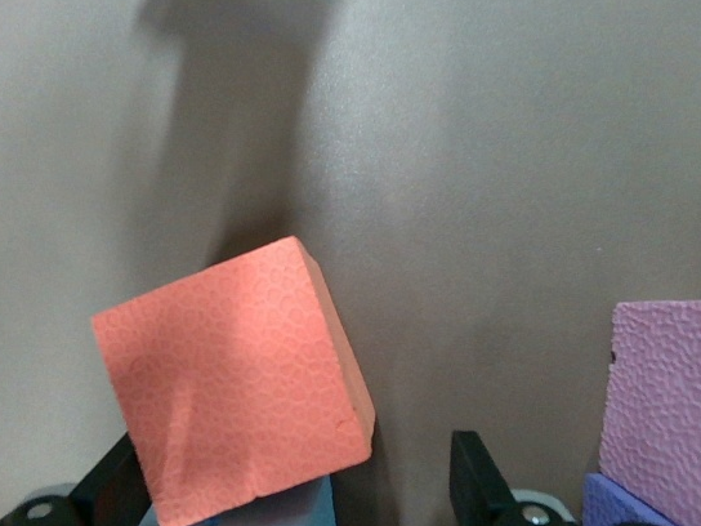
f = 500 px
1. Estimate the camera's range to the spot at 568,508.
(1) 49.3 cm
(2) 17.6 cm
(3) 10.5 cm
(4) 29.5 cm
2
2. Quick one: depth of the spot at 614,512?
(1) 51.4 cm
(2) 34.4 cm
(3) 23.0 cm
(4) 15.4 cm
4
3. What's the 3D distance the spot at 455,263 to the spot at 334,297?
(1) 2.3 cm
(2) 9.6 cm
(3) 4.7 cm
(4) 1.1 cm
3
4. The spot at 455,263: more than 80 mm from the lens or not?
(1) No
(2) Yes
2
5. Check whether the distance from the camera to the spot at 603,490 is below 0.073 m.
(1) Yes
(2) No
2
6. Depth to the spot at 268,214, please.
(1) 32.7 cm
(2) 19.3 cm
2
